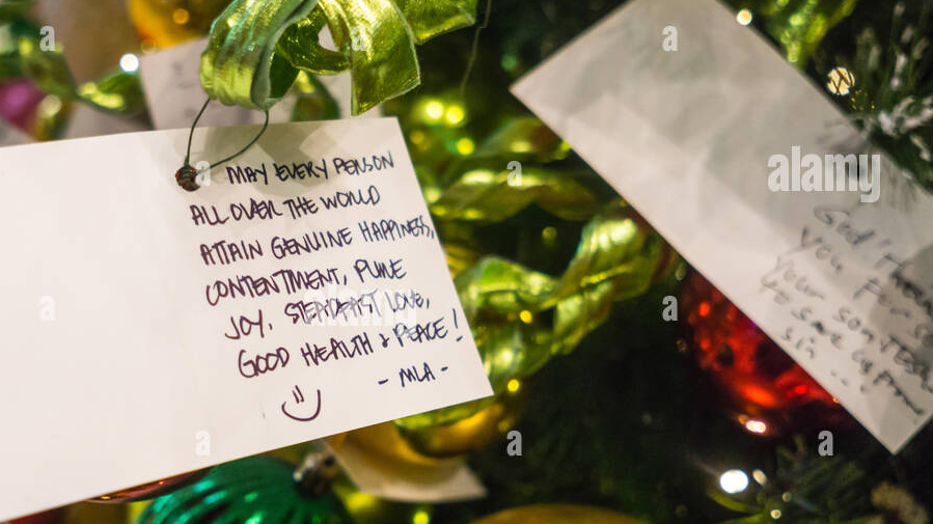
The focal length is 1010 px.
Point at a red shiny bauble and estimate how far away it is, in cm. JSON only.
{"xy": [751, 367], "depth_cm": 23.8}
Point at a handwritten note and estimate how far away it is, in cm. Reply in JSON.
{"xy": [99, 319], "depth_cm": 18.8}
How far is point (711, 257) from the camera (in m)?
0.24
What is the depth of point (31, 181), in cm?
19.1
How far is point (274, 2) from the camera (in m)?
0.18
